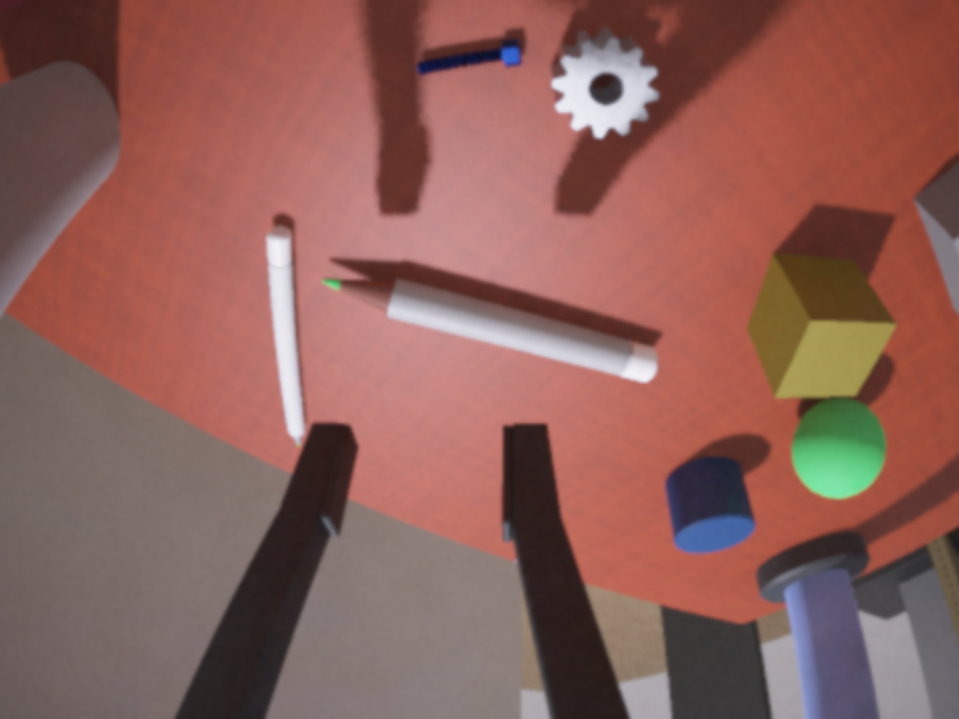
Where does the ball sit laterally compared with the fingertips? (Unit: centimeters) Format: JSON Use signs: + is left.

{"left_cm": -14.7}

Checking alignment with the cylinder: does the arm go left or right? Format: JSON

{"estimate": "right"}

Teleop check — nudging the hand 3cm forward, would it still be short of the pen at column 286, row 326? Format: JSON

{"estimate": true}

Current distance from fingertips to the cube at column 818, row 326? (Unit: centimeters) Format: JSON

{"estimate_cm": 11.1}

